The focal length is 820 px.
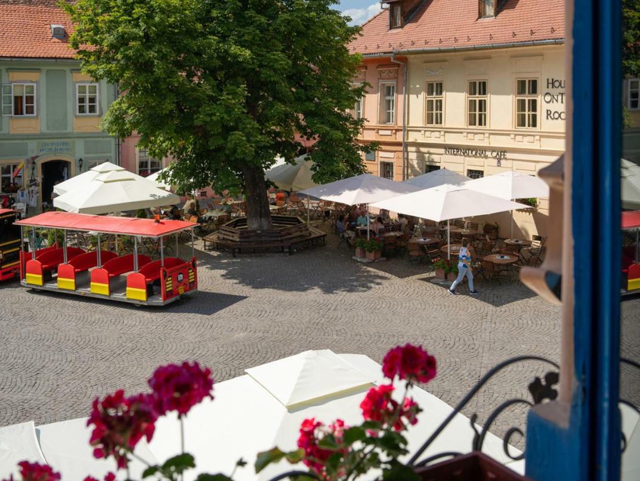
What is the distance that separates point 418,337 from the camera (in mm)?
16022

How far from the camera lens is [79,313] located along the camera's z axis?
1823 centimetres

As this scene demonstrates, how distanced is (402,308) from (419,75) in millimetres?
14642

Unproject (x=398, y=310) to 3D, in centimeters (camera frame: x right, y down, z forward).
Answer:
(175, 155, 1811)

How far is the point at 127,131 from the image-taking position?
899 inches

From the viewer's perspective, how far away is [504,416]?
11.5 m

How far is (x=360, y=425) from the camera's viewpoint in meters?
2.91

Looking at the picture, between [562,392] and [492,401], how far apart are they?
978 cm

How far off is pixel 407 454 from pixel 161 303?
625 inches

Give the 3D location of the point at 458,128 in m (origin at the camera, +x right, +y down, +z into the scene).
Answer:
(4.93, -3.96, 28.95)

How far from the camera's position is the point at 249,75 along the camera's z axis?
23.7m

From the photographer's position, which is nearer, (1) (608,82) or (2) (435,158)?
(1) (608,82)

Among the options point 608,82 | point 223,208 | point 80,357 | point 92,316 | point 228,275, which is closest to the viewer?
point 608,82

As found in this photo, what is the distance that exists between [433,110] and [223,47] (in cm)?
1033

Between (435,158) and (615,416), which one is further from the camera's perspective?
(435,158)

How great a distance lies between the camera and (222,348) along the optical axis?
50.3ft

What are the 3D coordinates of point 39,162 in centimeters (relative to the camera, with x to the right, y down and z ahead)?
(-1123, -311, 3271)

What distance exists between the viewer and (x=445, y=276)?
20877 mm

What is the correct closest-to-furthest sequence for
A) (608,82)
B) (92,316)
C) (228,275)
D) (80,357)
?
(608,82) → (80,357) → (92,316) → (228,275)

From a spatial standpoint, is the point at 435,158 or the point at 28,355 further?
the point at 435,158

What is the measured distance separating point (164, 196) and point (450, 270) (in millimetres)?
8926

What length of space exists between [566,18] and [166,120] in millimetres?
20413

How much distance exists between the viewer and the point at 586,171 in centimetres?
254
